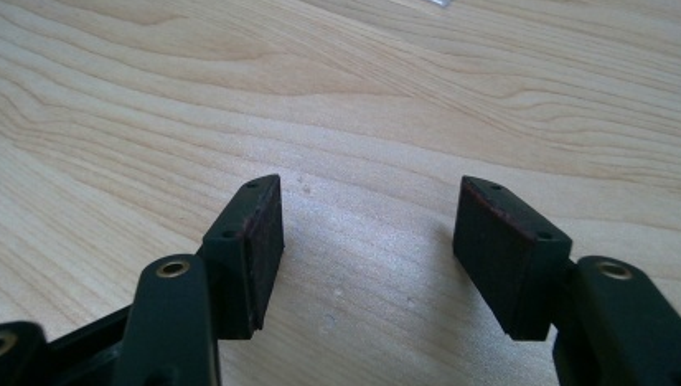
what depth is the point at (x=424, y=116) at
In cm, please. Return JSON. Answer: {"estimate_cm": 13.3}
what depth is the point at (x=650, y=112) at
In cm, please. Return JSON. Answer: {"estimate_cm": 13.6}
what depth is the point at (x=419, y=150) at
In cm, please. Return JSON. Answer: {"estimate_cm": 12.6}
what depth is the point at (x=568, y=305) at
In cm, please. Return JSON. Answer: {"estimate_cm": 6.6}
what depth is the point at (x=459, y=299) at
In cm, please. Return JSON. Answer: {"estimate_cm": 10.1}
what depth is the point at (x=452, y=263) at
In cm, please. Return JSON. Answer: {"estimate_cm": 10.7}
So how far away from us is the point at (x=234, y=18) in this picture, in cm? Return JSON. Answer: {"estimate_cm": 15.9}
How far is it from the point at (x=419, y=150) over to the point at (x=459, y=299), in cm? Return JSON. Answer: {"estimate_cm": 5.1}
